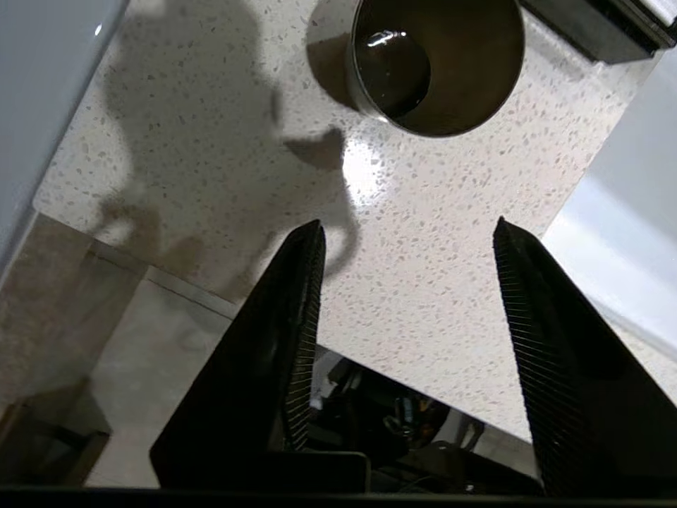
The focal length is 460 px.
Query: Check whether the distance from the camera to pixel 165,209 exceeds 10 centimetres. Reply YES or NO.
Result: YES
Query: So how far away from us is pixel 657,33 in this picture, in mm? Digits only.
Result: 249
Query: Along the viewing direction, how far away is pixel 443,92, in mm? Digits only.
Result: 280
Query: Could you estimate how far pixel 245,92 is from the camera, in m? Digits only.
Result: 0.293
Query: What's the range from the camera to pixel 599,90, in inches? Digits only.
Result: 12.6
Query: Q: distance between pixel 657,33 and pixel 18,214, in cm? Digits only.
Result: 40.3
